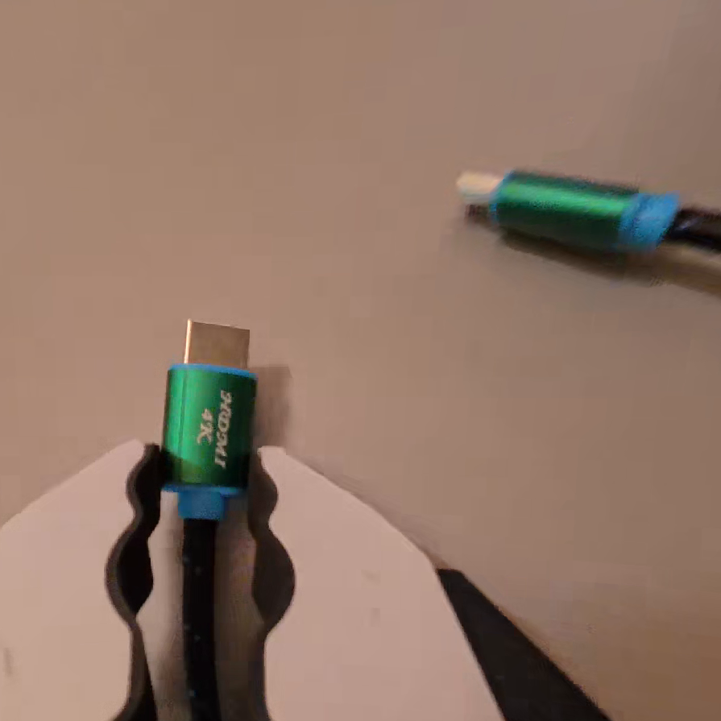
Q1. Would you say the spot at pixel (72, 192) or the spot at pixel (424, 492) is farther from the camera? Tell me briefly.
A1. The spot at pixel (72, 192) is further away.

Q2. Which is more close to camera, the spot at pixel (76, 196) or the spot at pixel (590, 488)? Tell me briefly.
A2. The spot at pixel (590, 488) is closest.

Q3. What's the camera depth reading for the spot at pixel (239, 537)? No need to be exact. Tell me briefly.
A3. I'd say 0.15m.

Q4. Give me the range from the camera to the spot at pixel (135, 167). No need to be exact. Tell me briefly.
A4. The camera is 0.18m from the spot at pixel (135, 167).

